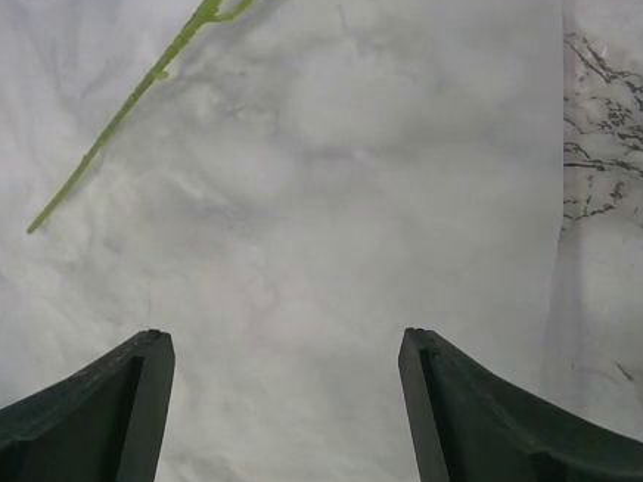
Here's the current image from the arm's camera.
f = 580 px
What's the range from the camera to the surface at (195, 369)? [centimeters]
~36.7 cm
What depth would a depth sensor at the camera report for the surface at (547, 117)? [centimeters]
~20.0 cm
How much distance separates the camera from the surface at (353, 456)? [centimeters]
~28.8 cm
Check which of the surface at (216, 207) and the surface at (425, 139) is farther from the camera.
The surface at (216, 207)
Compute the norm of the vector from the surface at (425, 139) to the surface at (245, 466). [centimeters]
~23.3 cm
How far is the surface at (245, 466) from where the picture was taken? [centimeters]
~35.0 cm
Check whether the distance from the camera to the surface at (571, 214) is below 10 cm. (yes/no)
No
